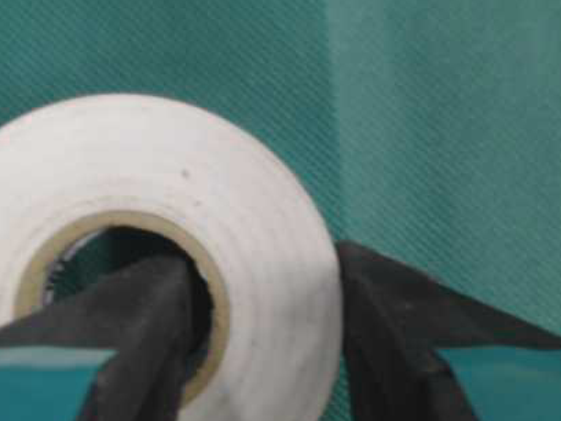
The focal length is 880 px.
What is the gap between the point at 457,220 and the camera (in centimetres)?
17.0

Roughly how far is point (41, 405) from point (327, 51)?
0.10 metres

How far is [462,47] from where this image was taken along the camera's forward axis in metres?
0.17

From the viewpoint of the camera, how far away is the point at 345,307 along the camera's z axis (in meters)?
0.15

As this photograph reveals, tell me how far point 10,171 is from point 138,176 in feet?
0.07

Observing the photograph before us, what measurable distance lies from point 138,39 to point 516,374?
10.1 cm

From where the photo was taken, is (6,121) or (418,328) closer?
(418,328)

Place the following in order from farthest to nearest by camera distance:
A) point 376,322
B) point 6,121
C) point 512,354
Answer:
1. point 6,121
2. point 376,322
3. point 512,354

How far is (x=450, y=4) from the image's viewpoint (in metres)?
0.17

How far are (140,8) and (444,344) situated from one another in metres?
0.09

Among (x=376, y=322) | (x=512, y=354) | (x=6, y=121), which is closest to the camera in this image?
(x=512, y=354)

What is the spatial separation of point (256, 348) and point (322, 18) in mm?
66

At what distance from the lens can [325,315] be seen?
0.459 ft

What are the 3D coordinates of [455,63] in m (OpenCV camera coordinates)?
(0.034, -0.028, 0.170)

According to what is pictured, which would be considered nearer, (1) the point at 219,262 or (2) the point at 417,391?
(2) the point at 417,391

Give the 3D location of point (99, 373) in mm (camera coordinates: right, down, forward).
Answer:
(-20, 18, 96)

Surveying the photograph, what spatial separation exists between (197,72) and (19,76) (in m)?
0.03

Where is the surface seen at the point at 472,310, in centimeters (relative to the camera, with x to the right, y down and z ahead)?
(2.5, 1.3, 11.6)

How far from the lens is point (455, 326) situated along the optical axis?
11.0cm

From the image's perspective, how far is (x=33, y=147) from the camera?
13.8 cm

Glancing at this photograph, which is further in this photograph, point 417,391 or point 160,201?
point 160,201

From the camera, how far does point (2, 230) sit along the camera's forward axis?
13.5cm

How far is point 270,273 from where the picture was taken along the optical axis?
13.8 cm
